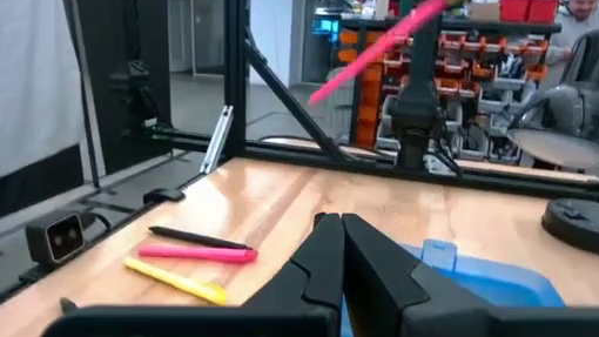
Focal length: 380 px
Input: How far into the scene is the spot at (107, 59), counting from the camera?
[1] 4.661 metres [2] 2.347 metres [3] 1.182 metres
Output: 2
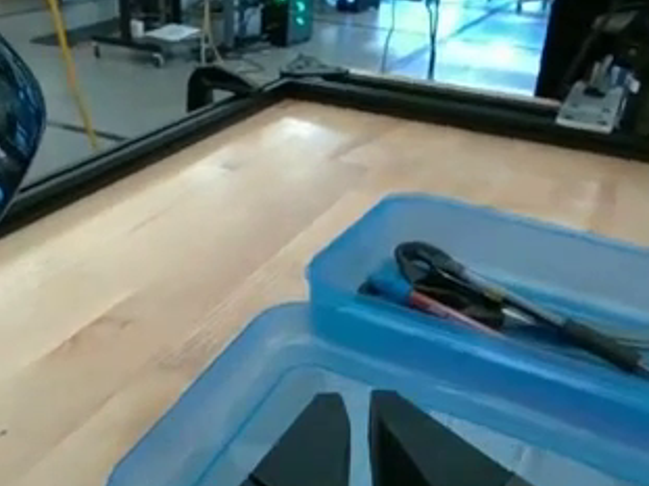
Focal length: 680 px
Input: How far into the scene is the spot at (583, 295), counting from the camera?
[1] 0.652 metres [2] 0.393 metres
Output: 2
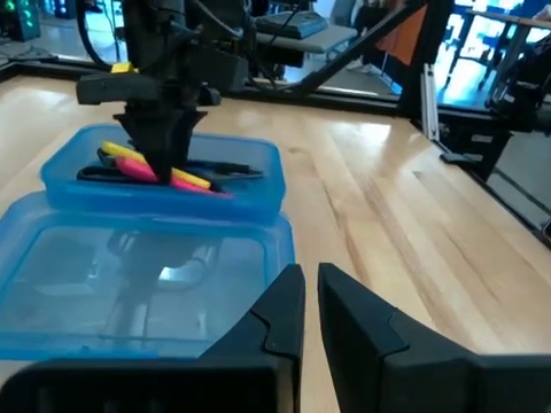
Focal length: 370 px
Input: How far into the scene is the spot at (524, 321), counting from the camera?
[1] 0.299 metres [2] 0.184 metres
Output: 1
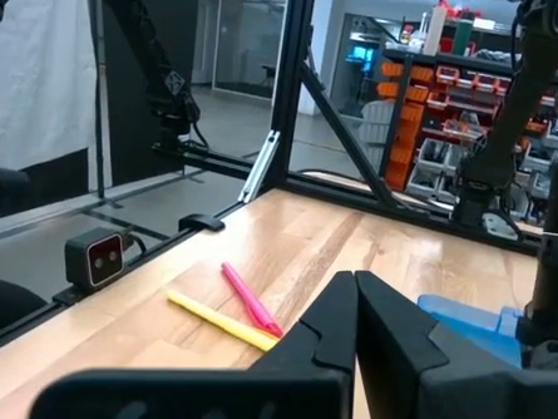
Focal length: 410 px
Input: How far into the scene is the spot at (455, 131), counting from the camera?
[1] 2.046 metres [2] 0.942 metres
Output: 1
